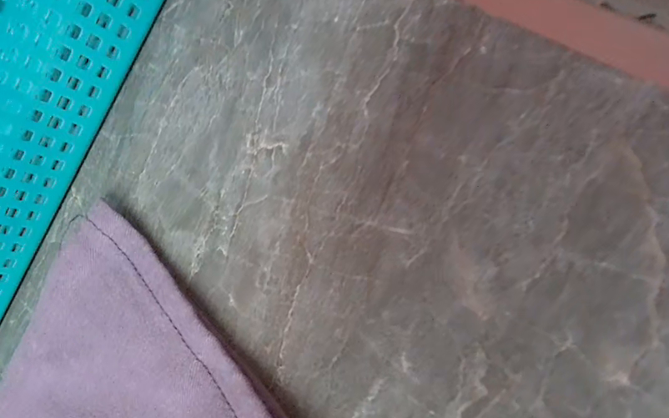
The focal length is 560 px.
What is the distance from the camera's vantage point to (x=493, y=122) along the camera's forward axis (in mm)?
202

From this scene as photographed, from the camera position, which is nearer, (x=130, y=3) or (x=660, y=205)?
(x=660, y=205)

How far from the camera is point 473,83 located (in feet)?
0.69

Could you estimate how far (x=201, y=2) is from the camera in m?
0.29

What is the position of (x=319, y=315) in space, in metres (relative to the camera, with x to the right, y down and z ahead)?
(-0.007, 0.038, 0.214)

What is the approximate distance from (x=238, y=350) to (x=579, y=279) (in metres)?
0.12

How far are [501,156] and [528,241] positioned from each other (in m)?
0.03

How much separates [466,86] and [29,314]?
26.4 centimetres

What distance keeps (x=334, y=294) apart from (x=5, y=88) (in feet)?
0.56

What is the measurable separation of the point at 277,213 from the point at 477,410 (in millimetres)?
104

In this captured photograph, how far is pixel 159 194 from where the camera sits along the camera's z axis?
274 mm

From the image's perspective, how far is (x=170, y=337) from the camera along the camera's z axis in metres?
0.25

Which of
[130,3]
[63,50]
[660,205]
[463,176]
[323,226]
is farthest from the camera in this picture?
[130,3]

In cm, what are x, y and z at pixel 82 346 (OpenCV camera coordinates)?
(-13.4, 6.7, 27.4)

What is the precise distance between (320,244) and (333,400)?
5.6 centimetres

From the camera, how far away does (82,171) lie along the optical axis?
0.31 m

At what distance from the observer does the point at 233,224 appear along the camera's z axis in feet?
0.81

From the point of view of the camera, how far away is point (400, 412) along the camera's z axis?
0.624 ft

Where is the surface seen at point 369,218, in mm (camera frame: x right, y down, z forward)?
(11, 4, 215)

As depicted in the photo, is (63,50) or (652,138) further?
(63,50)

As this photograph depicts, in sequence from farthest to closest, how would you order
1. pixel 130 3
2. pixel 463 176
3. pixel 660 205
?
pixel 130 3, pixel 463 176, pixel 660 205

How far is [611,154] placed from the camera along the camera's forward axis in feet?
0.60

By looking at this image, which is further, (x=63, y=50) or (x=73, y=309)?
(x=73, y=309)
